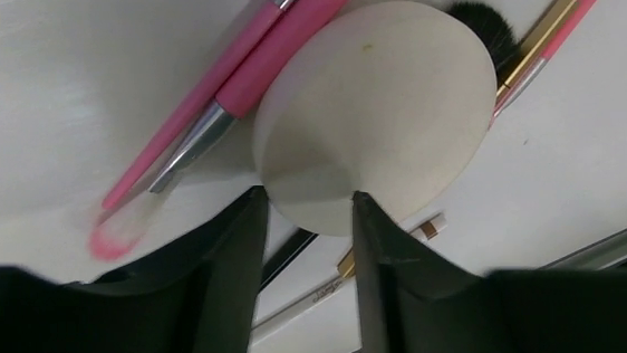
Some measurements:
**will need to grip the round cream compact, how wide is it
(Unit: m) A rough figure will do.**
Approximately 0.09 m

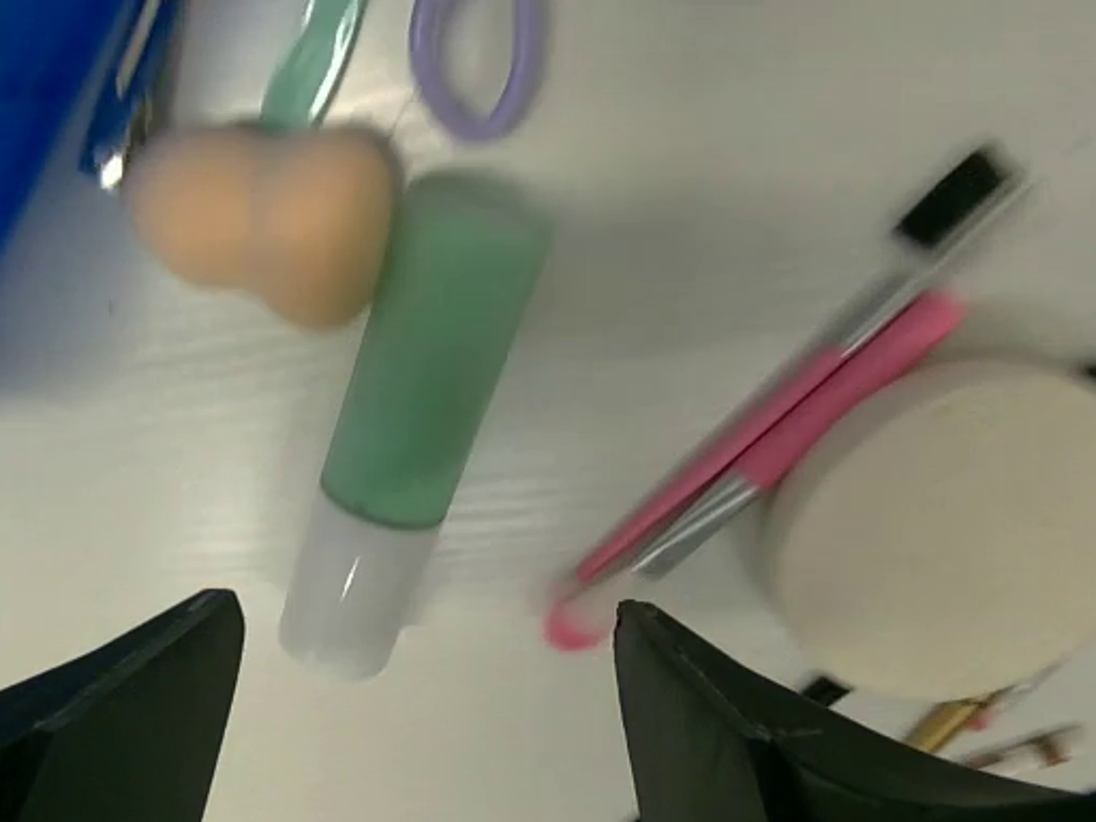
**will need to grip the waisted beige sponge, how wide is it
(Unit: m) A rough figure will do.**
Approximately 0.05 m

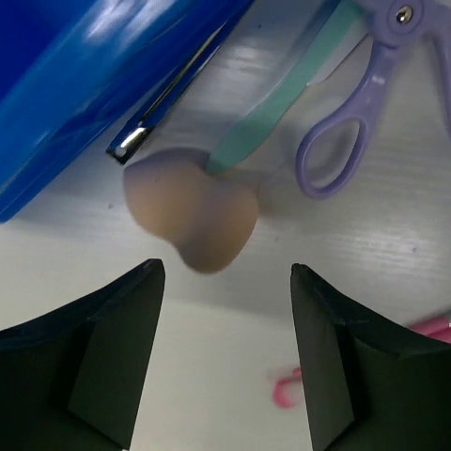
**will need to grip the beige sponge, how wide is it
(Unit: m) A rough figure will do.**
Approximately 0.03 m

